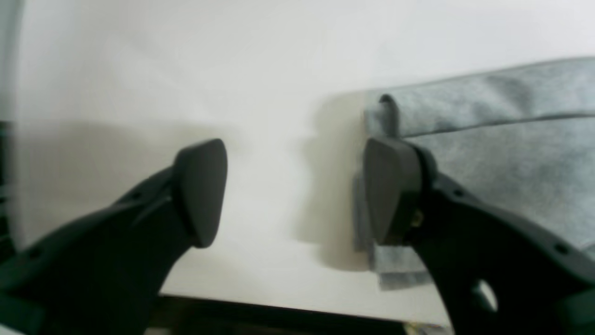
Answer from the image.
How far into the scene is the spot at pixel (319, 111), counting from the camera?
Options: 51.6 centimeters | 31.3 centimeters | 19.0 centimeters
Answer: 19.0 centimeters
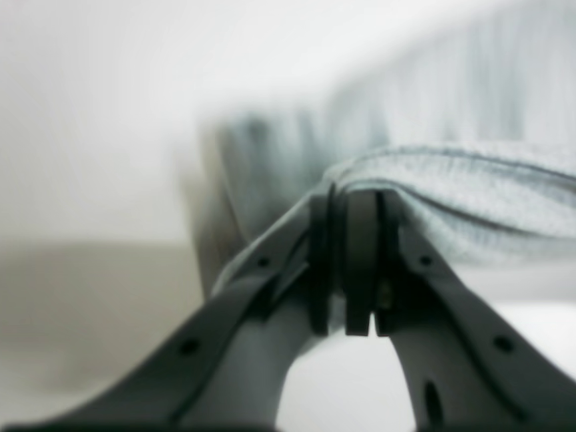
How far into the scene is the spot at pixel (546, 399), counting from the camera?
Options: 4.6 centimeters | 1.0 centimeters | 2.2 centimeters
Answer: 4.6 centimeters
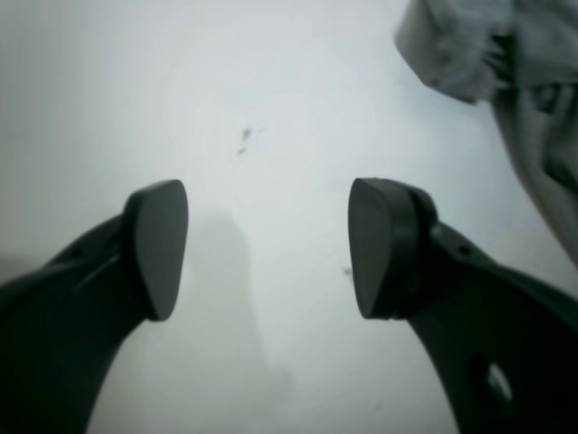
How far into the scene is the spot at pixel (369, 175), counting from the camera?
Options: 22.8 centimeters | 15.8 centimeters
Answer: 22.8 centimeters
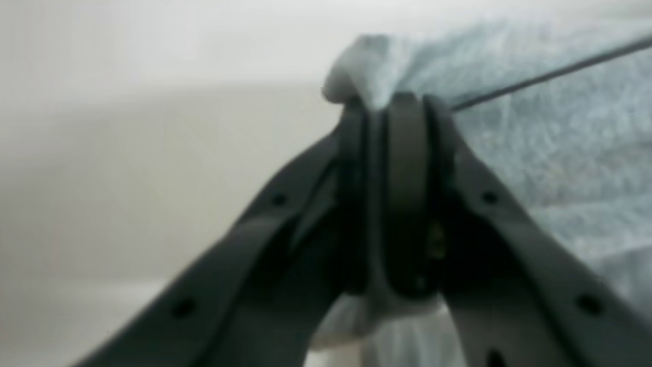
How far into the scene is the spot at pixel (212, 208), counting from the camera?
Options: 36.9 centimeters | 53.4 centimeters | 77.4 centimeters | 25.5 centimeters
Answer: 25.5 centimeters
